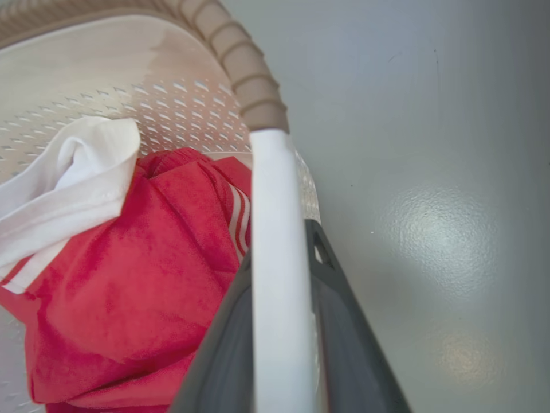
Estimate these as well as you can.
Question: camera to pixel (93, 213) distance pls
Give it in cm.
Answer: Estimated at 15.4 cm.

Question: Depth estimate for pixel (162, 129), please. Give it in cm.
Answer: About 18.3 cm from the camera.

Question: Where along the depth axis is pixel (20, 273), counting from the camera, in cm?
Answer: The camera is 16.0 cm from pixel (20, 273).

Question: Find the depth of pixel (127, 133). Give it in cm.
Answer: It's about 16.0 cm away.

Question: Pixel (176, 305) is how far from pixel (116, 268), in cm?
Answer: 4.2 cm

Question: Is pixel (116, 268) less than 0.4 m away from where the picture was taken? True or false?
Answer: True.

